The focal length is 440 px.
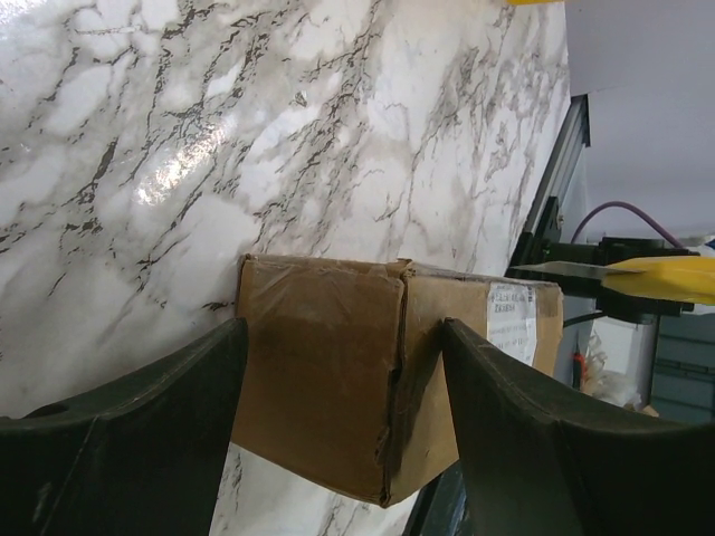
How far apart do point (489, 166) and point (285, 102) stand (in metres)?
0.24

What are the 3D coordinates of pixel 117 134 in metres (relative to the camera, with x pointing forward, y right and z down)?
(0.123, -0.069, -0.040)

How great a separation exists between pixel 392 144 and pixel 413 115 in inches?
1.23

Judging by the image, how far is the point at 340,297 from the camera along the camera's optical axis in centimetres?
12.9

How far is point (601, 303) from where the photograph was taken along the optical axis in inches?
18.75

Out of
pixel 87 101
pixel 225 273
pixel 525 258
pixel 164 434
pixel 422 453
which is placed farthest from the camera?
pixel 525 258

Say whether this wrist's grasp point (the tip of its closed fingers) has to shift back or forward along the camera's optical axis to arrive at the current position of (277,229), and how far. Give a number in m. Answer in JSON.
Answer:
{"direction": "forward", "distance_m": 0.029}

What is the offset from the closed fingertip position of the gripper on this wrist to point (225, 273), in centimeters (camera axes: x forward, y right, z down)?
(1.0, -4.3, -1.9)

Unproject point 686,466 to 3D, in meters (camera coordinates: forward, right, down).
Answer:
(0.041, 0.031, 0.018)

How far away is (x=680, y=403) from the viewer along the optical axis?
2.15 m

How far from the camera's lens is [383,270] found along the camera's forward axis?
0.399 feet

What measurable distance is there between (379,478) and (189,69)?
0.449ft

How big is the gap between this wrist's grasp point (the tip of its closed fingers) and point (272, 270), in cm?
3.1

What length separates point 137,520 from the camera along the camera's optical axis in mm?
78

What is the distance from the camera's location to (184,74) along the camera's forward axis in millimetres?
138

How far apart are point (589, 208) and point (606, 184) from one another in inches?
2.25

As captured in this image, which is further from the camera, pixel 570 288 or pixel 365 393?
pixel 570 288

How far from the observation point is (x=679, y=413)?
7.003 feet

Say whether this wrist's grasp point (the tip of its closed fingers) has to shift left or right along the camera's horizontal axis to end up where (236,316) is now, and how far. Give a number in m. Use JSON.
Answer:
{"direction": "left", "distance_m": 0.040}

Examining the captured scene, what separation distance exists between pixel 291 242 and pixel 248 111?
5.4 centimetres

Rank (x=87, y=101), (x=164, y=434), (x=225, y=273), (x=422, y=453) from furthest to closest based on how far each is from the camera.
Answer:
(x=225, y=273) > (x=422, y=453) > (x=87, y=101) > (x=164, y=434)

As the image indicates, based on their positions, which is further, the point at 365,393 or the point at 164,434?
the point at 365,393

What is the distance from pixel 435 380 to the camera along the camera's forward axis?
13.9cm

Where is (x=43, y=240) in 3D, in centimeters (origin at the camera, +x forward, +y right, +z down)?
(11.1, -8.2, -0.8)

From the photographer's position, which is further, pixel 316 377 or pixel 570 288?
pixel 570 288

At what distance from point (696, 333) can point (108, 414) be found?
269.4cm

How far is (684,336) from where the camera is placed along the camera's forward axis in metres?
2.17
